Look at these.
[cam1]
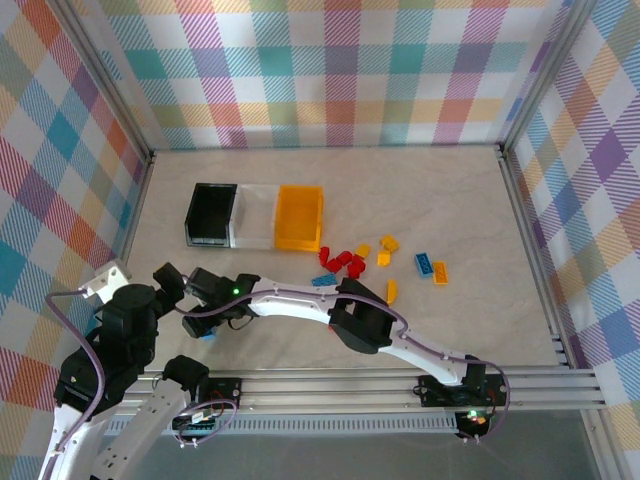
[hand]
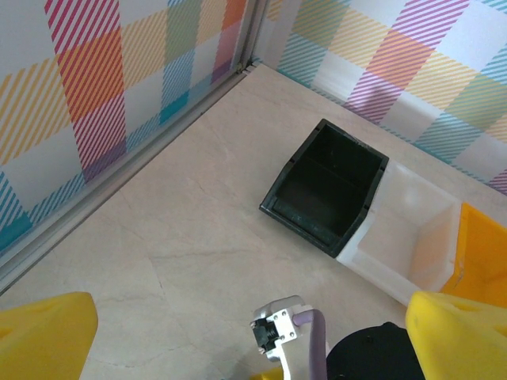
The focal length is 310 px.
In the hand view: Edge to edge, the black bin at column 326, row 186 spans 11.8 cm.
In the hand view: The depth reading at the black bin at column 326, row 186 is 51.1 cm.
